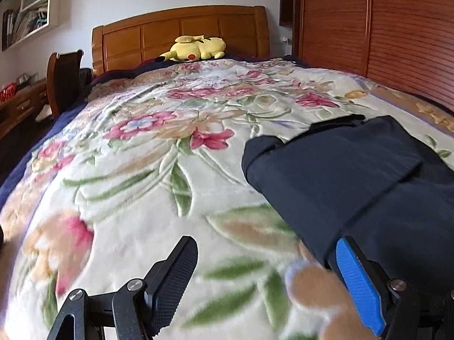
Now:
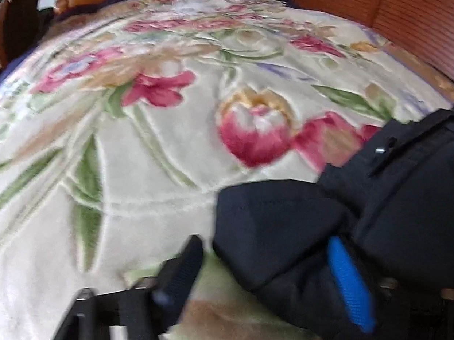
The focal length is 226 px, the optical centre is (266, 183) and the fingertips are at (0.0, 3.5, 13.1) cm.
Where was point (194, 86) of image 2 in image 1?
[233, 137]
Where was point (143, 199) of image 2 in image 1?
[213, 188]
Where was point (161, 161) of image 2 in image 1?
[221, 173]
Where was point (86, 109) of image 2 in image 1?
[166, 150]
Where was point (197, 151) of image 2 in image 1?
[240, 169]
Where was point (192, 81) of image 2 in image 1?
[232, 135]
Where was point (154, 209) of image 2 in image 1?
[219, 192]
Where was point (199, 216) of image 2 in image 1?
[244, 194]
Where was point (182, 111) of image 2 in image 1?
[229, 151]
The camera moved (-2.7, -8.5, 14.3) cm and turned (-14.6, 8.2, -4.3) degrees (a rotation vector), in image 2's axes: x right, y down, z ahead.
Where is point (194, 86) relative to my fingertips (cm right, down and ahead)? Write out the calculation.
Same point in image 1: (233, 137)
Lens distortion: too large to triangulate
Depth by eye: about 24.1 cm
Right of the camera: about -8.5 cm
Down from the camera: about -11.5 cm
From the fingertips = (right, down, depth) - fingertips = (-8.5, -11.5, 24.1) - (0.0, 3.5, 13.1) = (-8.5, -15.0, 11.0) cm
Between the fingers? no
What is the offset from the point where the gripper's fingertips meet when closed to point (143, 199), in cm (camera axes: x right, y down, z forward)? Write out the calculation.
Same point in image 1: (213, 188)
Lens distortion: significant, but it mostly cancels in the depth
Without the rotation = (213, 188) rotated by (14.6, -8.2, 4.3) degrees = (177, 123)
Disparity in y = 123 - 199 = -76 px
Pixels from centre = 123 - 183 = -60 px
Depth = (focal length * move down - pixels from centre * move ahead) / disparity = (226 * (-8.5) - (-60) * 14.3) / (-76) = (-1921 - (-858)) / (-76) = -1063 / (-76) = 14.0 cm
Right of the camera: about -8.6 cm
Down from the camera: about 1.1 cm
From the fingertips = (right, down, depth) - fingertips = (-8.6, 1.1, 14.0) - (0.0, 3.5, 13.1) = (-8.6, -2.4, 0.9) cm
Between the fingers? no
